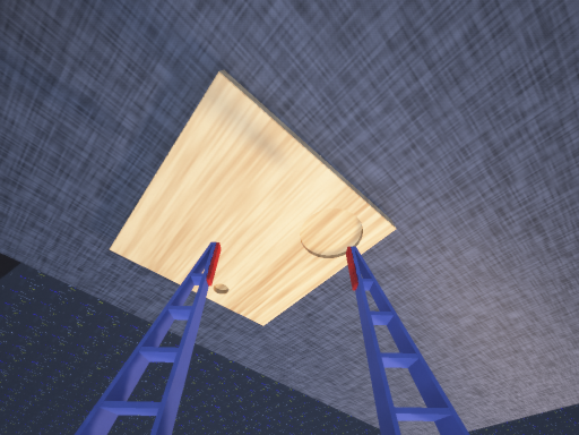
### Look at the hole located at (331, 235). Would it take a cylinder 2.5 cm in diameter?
Yep.

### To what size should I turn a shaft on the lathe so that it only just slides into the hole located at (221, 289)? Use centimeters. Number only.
1.2

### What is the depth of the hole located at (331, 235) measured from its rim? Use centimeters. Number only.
0.3

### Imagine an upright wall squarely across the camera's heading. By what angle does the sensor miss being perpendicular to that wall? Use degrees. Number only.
34

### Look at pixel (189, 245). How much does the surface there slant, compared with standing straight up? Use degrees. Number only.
90

